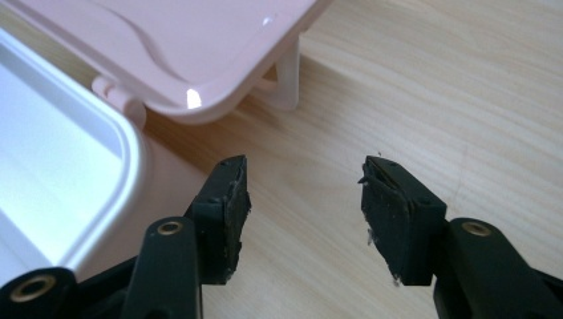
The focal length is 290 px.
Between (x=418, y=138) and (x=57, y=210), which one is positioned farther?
(x=57, y=210)

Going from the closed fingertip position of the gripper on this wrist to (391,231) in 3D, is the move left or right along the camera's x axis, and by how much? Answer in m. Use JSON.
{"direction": "right", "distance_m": 0.022}

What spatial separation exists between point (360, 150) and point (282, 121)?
0.222ft

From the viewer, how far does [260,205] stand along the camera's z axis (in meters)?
0.224

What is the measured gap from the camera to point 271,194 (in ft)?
0.738

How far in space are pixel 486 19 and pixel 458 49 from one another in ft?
0.125

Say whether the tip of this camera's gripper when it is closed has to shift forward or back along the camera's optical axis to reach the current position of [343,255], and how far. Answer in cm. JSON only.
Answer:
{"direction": "forward", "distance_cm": 9.2}

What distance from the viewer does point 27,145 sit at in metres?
0.270

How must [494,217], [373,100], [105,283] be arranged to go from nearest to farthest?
1. [105,283]
2. [494,217]
3. [373,100]

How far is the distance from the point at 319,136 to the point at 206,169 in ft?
0.316

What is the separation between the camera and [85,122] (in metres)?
0.259

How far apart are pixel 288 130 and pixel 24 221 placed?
0.241m

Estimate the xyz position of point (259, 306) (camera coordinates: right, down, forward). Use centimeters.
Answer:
(-1.5, 10.4, 20.3)

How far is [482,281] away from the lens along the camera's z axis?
0.052 metres

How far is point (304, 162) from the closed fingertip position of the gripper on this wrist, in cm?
11.6

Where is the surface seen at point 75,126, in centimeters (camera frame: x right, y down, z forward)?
(-19.3, -3.0, 26.9)

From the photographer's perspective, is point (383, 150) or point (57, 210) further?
point (57, 210)

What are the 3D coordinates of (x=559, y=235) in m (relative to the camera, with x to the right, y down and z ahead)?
(0.183, 0.050, 0.189)

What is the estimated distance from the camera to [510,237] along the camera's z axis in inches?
7.57

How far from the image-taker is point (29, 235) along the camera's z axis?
0.244 meters

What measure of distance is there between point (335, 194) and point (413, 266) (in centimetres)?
14.4

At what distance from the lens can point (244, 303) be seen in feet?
0.673

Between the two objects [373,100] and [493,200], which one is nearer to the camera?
[493,200]

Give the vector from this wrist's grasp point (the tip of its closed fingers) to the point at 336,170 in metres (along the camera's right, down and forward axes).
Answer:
(0.034, 0.003, 0.110)

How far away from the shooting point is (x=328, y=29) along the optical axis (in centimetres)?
26.1

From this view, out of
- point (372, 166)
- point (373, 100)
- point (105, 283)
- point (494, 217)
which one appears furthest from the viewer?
point (373, 100)

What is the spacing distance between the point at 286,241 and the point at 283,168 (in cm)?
5.6
